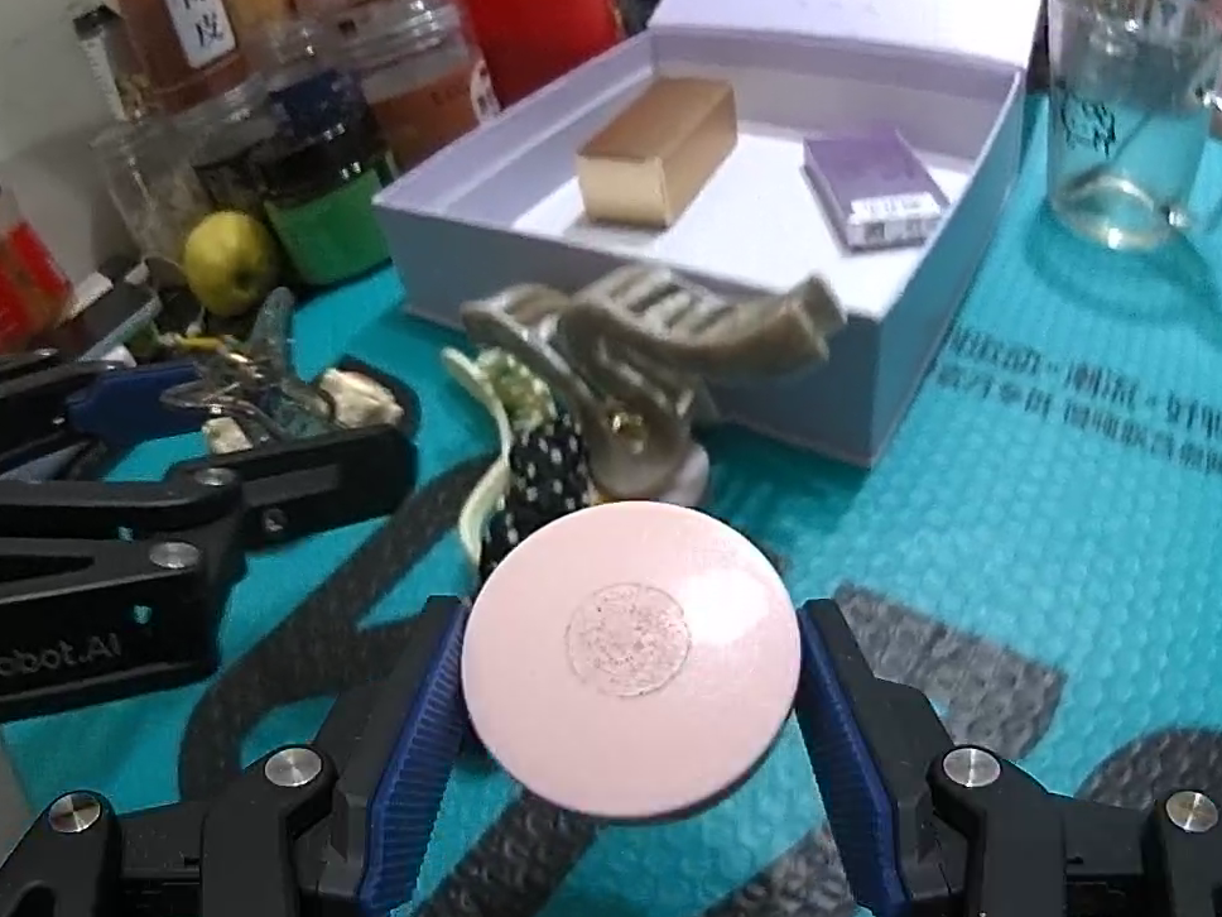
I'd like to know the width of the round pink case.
0.047 meters.
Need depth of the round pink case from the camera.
0.102 meters.
